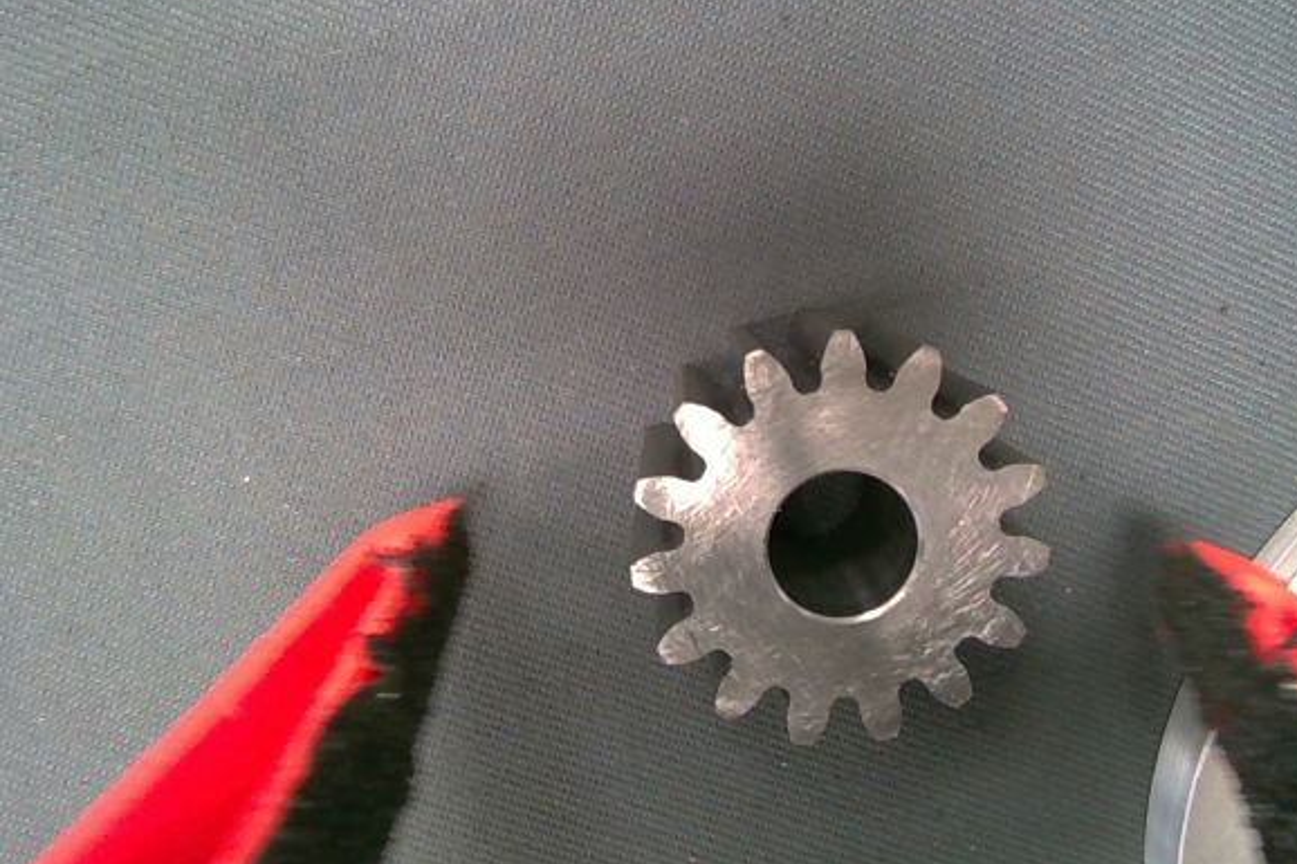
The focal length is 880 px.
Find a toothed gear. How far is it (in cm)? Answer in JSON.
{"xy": [885, 434], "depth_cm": 9.0}
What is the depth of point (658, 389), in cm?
10.8
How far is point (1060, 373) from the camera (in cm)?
11.1
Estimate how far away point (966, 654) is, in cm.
11.4
